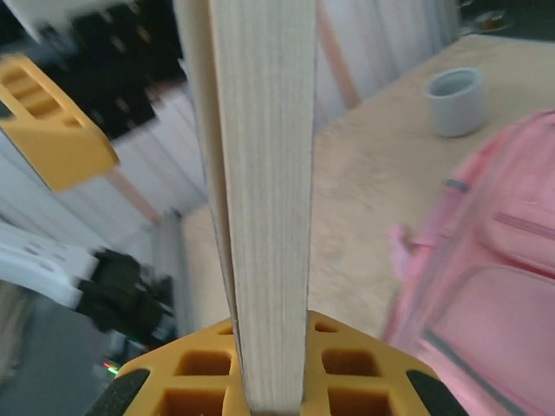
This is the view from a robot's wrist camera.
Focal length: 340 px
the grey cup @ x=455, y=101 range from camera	45.7 centimetres.
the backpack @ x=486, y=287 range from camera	28.1 centimetres.
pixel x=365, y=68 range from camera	73.3 centimetres.
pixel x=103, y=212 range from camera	72.3 centimetres.
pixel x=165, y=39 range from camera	18.0 centimetres.
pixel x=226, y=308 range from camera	49.0 centimetres.
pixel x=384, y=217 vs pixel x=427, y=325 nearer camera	Pixel x=427, y=325.
